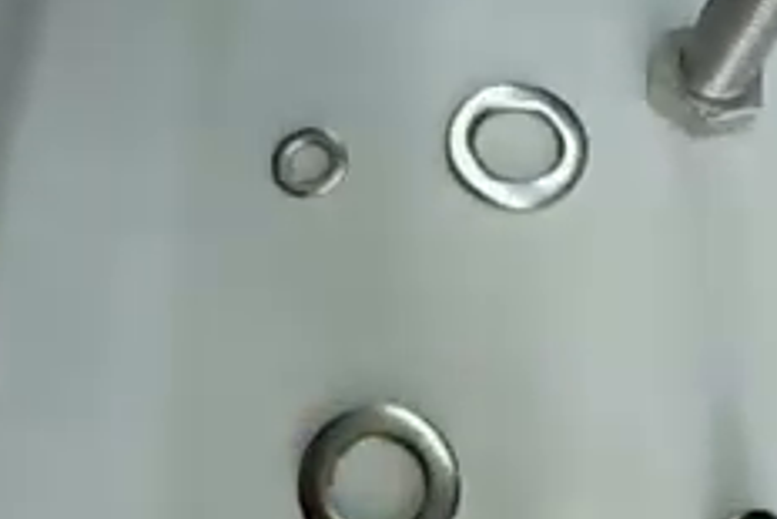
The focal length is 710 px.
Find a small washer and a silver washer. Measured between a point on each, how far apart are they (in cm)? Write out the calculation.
Small washer: at (309, 142), depth ≈ 17.0 cm
Silver washer: at (504, 98), depth ≈ 17.2 cm
Gap across the image ≈ 5.0 cm
Depth gap = 17.2 - 17.0 = 0.2 cm
Total distance = √(gap across the image² + depth gap²) = √(5.0² + 0.2²) = 5.0 cm
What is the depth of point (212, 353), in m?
0.159
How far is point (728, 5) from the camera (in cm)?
13.5
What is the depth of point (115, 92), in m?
0.173
